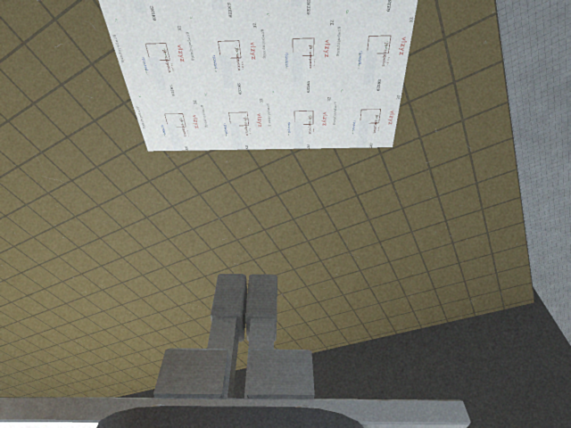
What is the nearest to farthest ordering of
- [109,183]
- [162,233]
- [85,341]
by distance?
[109,183], [162,233], [85,341]

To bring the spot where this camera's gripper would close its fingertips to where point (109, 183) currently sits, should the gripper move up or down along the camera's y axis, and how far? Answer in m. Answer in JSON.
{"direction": "up", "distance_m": 0.069}

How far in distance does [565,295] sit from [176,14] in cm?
234.8

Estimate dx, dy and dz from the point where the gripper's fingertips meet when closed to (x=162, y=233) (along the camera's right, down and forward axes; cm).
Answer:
(-16.9, 0.1, 38.6)

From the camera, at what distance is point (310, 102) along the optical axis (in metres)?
0.383

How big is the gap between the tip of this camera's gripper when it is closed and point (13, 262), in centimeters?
62.4

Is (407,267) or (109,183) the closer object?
(109,183)

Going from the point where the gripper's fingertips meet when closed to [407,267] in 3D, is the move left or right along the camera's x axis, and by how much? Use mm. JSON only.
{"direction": "right", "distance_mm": 205}

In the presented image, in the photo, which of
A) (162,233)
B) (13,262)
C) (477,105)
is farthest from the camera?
(13,262)

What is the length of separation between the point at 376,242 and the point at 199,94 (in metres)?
0.314

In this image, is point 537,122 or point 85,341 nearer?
point 85,341

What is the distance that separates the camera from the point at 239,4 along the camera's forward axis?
1.067ft

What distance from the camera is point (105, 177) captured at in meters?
0.459

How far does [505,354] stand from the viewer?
552mm

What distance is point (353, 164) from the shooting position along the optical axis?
430 millimetres

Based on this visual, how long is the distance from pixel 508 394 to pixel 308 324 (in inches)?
12.78

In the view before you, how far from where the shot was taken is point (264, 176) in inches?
17.61

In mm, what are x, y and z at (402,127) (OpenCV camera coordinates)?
(134, -99, 396)

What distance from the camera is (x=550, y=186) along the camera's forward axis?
1459mm

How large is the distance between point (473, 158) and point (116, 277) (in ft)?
1.863

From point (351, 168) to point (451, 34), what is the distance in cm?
17.1

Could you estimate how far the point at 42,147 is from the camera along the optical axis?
0.433 metres

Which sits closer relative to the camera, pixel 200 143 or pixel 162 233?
pixel 200 143

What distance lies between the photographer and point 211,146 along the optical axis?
42.2cm

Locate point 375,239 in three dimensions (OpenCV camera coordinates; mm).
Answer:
(131, 37, 509)

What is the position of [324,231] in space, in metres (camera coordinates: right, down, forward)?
(0.056, 0.025, 0.503)

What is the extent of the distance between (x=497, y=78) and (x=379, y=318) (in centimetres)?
43.3
